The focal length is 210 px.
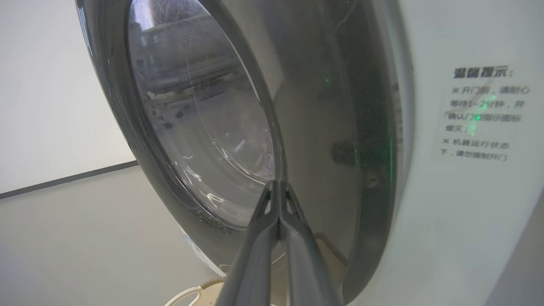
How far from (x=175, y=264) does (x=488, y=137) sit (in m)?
0.76

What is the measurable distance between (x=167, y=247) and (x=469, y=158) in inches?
32.74

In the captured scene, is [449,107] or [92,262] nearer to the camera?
[449,107]

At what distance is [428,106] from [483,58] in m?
0.03

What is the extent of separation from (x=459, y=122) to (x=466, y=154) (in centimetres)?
1.6

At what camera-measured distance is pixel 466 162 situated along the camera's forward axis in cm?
9.4

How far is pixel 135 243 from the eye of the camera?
74.9 cm

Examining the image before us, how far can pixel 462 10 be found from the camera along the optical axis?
2.99 inches

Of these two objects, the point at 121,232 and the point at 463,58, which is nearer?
the point at 463,58

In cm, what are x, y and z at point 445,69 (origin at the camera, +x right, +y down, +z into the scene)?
(7.4, -3.5, 8.7)

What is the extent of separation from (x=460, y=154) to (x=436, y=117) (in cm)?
2.1

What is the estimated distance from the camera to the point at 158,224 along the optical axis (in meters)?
0.83

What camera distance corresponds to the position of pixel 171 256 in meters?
0.67

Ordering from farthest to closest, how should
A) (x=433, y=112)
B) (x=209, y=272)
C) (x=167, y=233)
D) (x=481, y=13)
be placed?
(x=167, y=233) → (x=209, y=272) → (x=433, y=112) → (x=481, y=13)

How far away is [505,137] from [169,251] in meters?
0.82

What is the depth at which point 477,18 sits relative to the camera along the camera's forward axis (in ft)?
0.24

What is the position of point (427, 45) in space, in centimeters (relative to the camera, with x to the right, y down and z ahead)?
(6.7, -4.6, 8.7)

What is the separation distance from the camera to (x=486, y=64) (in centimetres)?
7.8

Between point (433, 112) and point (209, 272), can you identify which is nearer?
point (433, 112)

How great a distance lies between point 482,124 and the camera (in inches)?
3.37

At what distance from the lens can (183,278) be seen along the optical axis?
0.59 meters

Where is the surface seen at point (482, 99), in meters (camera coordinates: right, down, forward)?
(0.087, -0.022, 0.082)

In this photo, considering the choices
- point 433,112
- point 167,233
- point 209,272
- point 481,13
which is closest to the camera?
point 481,13
